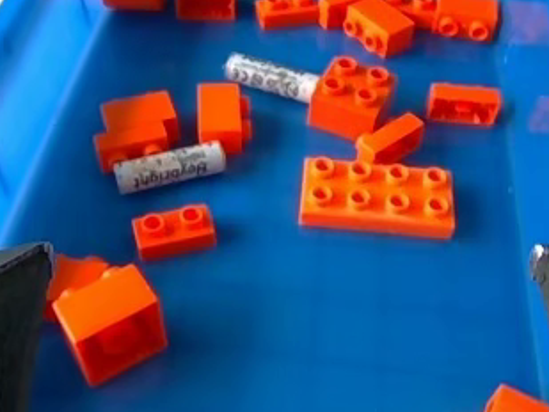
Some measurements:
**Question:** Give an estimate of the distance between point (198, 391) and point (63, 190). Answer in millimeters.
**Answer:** approx 101 mm

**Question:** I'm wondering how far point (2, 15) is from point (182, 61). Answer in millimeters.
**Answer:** It's about 91 mm.

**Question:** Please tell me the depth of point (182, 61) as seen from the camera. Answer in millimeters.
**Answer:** It's about 329 mm away.

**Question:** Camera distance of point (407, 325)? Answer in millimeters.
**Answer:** Depth: 244 mm.

